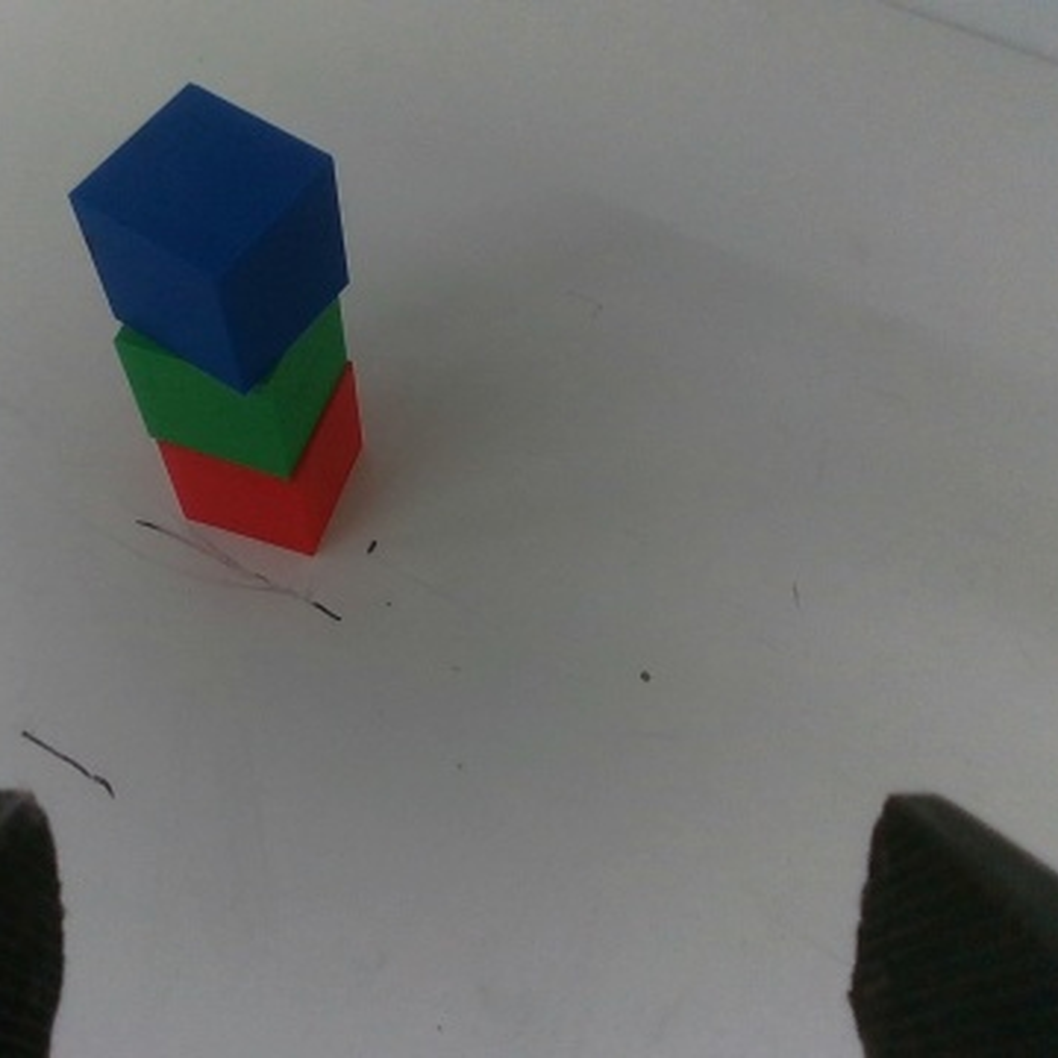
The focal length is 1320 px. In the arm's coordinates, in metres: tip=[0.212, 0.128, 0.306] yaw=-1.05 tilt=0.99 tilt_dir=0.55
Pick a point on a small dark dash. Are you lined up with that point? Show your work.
Small dark dash: at (66, 759)
Where the gripper would land, going straight down: below the image
Error right in the image ≈ -0.127 m
Error up in the image ≈ 0.155 m
Image right, in the arm's axes = (cos(yaw), sin(yaw)) = (cos(-1.05), sin(-1.05)) = (0.498, -0.867)
Image up, in the arm's axes = (-sin(yaw), cos(yaw)) = (0.867, 0.498)
Move = error right × image right + error up × image up = -0.127 × (0.498, -0.867) + 0.155 × (0.867, 0.498) = (0.071, 0.187) m
Goal = tip + move = (0.212, 0.128) + (0.071, 0.187) = (0.283, 0.315) m
Length of the move = √(0.071² + 0.187²) = 0.200 m
Lined up (within 0.02 m)? 0.200 ≥ 0.02, so no
